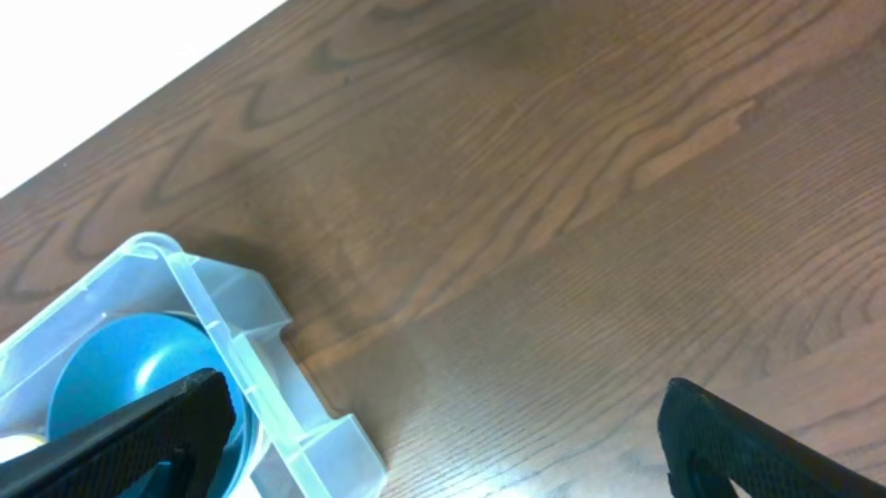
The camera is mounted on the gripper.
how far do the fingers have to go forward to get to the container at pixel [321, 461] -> 6 in
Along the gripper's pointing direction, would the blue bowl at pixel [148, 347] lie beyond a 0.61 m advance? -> No
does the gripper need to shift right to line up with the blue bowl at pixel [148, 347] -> No
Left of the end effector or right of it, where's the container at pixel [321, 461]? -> Left
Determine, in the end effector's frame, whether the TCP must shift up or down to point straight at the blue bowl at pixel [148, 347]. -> Down
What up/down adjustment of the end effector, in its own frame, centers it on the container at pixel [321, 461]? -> Down by 8 in
